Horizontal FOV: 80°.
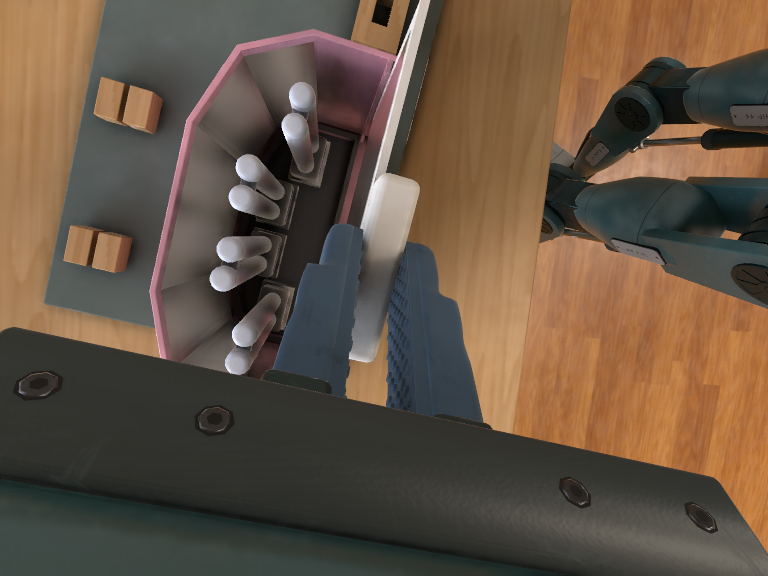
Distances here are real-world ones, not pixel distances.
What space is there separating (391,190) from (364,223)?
0.02 m

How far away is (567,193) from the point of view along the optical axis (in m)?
0.77

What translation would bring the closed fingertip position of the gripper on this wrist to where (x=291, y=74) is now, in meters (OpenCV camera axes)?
(-0.048, -0.107, 0.094)

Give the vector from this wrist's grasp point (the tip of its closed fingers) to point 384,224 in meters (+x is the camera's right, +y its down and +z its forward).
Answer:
(0.003, -0.010, -0.013)

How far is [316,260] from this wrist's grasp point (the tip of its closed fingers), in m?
0.23

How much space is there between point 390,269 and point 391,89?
0.08 meters

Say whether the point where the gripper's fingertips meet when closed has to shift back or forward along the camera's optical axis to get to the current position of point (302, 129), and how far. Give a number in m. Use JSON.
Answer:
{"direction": "forward", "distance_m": 0.061}

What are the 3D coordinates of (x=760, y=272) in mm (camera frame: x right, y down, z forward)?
(400, -16, 483)

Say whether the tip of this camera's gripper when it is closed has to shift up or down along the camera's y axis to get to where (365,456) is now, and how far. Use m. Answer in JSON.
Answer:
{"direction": "down", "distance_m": 0.031}

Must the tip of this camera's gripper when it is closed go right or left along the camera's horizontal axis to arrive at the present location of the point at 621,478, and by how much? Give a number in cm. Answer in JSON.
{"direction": "right", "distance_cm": 3.9}

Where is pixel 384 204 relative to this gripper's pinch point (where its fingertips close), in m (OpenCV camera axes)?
(0.003, -0.016, -0.014)

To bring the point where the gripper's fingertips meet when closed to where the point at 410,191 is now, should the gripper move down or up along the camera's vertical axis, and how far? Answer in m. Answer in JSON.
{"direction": "up", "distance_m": 0.020}

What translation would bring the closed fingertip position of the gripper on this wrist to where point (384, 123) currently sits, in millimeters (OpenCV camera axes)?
(3, -53, 20)

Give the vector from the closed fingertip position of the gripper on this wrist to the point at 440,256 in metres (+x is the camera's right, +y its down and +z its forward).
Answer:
(0.058, -0.021, 0.290)

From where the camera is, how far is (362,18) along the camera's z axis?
1.257 feet

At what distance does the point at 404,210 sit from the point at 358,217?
51mm

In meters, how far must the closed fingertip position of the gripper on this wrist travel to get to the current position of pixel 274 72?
0.14

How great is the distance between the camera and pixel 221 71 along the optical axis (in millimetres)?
203

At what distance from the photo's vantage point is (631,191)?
2.092 feet

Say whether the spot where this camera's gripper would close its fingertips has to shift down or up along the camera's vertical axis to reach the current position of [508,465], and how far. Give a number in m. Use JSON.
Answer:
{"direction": "down", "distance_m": 0.035}
